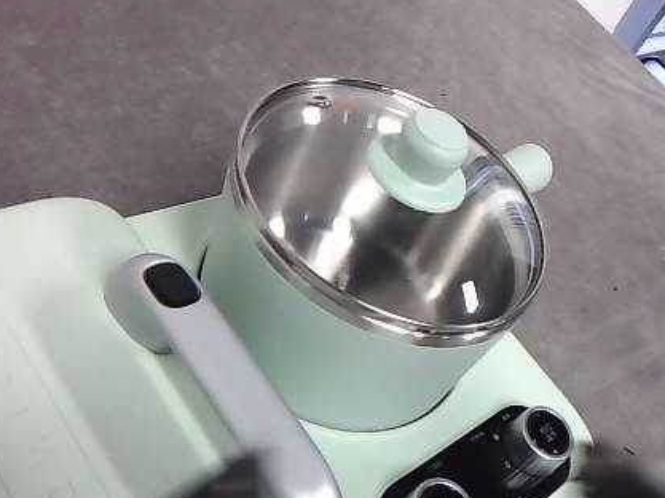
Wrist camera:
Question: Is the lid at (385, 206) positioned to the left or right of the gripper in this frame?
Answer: Left

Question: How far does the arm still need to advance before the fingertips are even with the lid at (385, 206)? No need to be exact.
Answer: 8 inches

